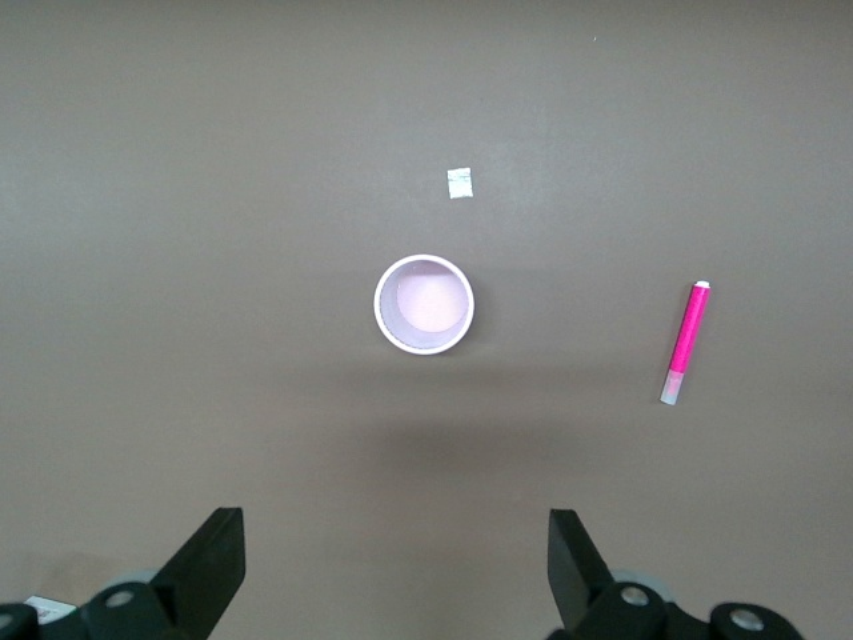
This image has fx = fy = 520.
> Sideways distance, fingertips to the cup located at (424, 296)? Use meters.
Right 0.003 meters
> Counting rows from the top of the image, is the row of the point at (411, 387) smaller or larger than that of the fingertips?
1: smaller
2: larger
1
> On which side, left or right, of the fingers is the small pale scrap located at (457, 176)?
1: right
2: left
1
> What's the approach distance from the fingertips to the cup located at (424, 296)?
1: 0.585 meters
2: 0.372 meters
2
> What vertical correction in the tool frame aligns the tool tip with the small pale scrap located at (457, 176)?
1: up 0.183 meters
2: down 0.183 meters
1
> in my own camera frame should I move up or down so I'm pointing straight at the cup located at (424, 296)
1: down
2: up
2
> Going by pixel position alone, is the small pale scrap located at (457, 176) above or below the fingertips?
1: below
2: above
2
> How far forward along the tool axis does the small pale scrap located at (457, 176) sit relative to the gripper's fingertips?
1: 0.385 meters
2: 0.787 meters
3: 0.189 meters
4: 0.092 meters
1
